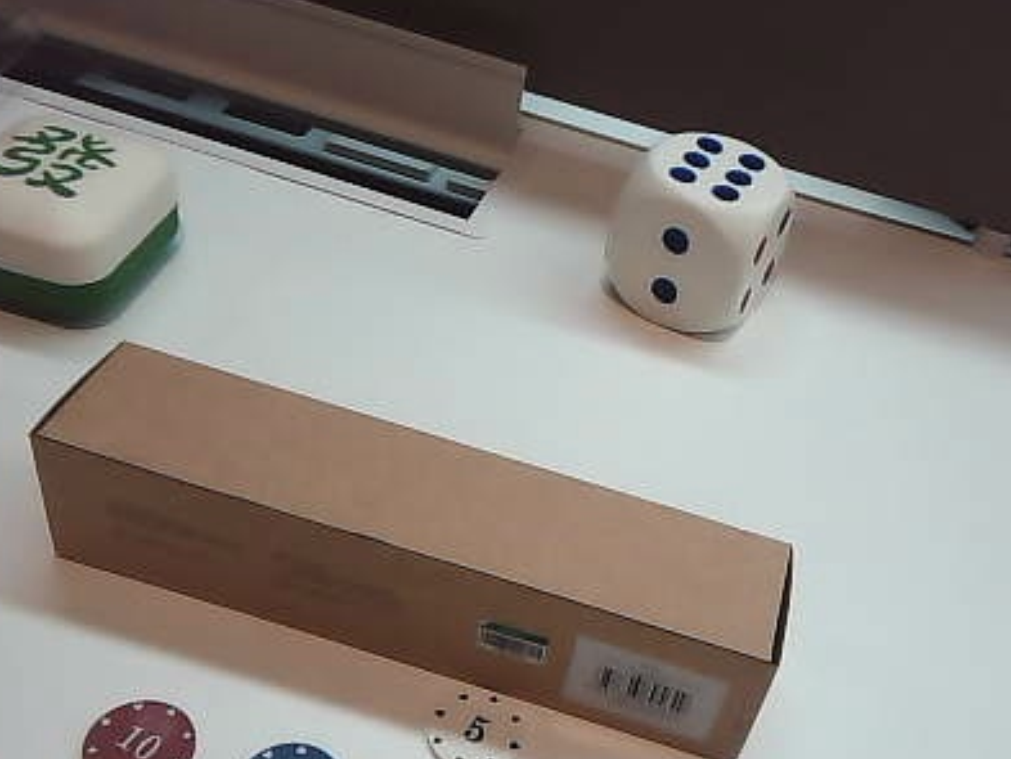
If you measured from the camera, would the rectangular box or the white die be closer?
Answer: The rectangular box
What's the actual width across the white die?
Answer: Approx. 9.7 centimetres
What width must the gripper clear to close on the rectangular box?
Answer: Approx. 9.0 centimetres
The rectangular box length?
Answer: Approx. 29.0 centimetres
